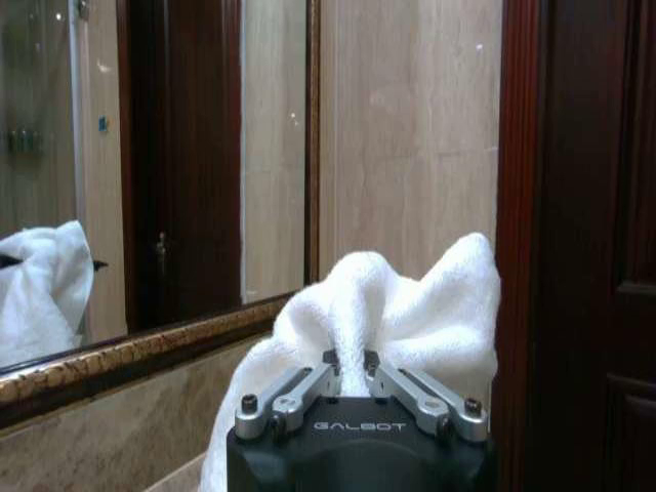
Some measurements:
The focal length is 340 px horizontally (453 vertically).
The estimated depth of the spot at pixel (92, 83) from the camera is 163.9 cm.
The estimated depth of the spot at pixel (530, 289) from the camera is 62.2 cm.
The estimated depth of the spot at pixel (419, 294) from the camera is 23.6 cm.
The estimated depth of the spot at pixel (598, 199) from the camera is 64.9 cm.
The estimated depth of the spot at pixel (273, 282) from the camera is 100.7 cm.
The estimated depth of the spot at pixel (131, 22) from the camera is 142.2 cm.
